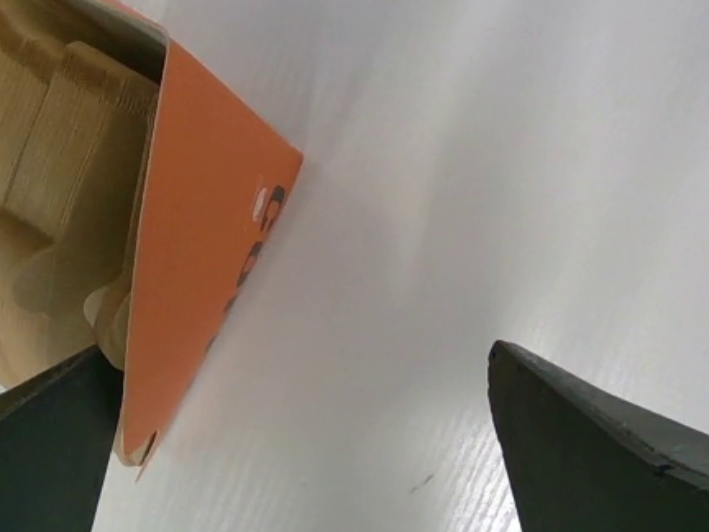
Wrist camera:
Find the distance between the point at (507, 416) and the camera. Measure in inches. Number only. 5.4
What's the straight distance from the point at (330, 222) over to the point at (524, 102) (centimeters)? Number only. 7.8
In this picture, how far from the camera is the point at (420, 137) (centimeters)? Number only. 23.0
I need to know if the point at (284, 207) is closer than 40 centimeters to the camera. yes
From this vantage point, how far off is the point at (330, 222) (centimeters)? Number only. 23.4
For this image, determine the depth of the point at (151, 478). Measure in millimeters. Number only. 240
